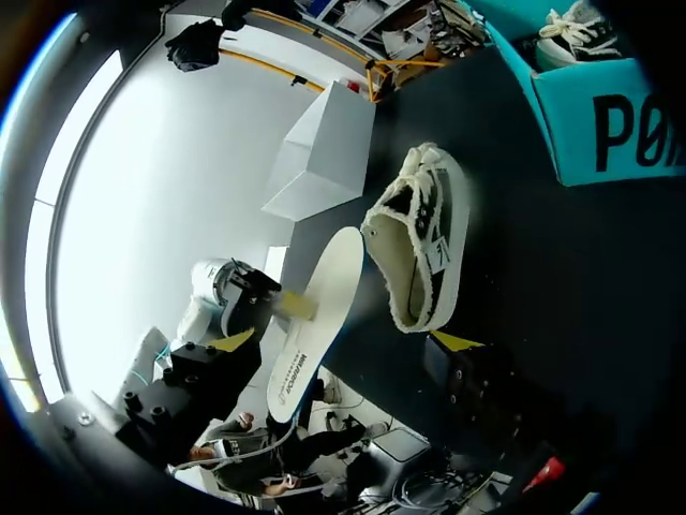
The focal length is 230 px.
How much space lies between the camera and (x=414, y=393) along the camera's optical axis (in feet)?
0.862

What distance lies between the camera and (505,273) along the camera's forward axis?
8.14 inches

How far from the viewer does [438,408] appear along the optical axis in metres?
0.224

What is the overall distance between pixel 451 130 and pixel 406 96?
206 millimetres

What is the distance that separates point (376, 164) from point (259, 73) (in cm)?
189.4

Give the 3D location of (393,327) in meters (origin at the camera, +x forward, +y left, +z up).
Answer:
(0.327, -0.074, -0.109)

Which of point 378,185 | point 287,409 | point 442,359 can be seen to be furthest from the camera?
point 378,185

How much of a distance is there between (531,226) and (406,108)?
0.377 meters

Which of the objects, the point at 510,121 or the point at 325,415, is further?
the point at 325,415

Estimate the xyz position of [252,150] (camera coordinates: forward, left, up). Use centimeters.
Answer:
(148.3, 70.5, 80.1)

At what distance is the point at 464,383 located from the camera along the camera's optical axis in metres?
0.062

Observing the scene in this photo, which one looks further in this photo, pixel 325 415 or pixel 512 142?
pixel 325 415

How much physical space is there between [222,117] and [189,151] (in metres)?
0.377

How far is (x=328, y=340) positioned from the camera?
0.203 metres

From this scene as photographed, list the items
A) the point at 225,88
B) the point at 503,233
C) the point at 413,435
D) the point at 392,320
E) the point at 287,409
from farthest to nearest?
the point at 225,88, the point at 413,435, the point at 392,320, the point at 503,233, the point at 287,409

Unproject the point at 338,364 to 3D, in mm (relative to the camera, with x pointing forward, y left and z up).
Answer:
(419, 14, -218)

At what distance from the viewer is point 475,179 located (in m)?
0.259

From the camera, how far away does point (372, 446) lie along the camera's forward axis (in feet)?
2.486

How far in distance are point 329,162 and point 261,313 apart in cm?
31.8

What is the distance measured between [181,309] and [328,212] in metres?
1.365

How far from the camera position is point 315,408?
1.642 m

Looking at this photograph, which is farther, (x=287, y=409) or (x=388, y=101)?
(x=388, y=101)

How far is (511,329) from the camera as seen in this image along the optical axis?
7.25 inches
